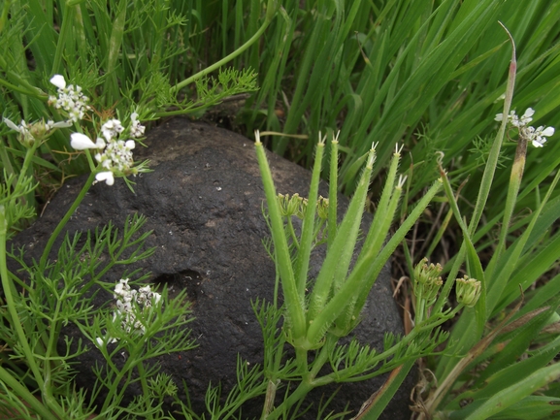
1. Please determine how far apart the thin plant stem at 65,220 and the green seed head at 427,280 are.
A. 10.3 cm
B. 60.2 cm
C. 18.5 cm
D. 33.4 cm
A. 10.3 cm
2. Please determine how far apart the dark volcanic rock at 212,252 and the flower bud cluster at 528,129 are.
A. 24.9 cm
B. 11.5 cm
B. 11.5 cm
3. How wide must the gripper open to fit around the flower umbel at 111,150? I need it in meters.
0.020 m
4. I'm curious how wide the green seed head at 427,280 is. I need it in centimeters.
0.8 cm
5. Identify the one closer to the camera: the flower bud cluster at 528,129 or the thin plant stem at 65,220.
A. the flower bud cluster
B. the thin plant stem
B. the thin plant stem
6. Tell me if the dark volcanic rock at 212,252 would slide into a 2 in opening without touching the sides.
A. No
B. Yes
A. No
